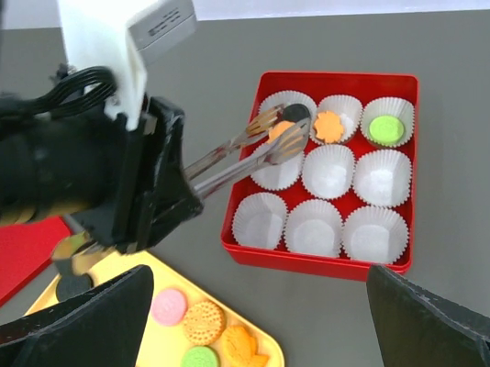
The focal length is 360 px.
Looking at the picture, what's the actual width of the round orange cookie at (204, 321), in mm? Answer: roughly 49 millimeters
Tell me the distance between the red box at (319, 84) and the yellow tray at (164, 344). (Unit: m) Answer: roughly 0.382 meters
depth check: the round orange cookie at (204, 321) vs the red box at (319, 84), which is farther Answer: the red box
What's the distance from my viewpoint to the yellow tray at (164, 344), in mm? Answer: roughly 411 millimeters
